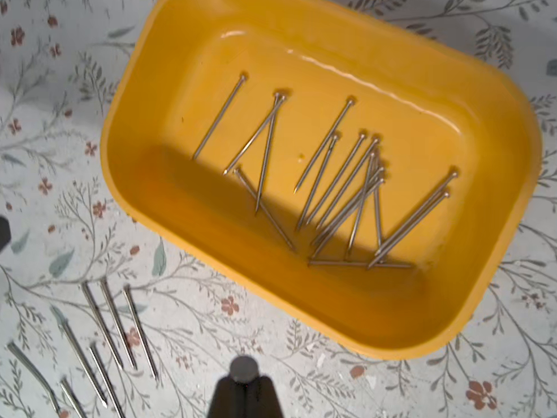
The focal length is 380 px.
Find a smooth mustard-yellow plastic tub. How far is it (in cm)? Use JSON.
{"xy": [448, 112], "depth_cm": 26.4}
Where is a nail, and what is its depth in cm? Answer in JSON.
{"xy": [241, 81], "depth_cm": 29.9}
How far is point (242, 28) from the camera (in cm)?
30.0
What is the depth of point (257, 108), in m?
0.299
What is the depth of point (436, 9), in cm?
27.6
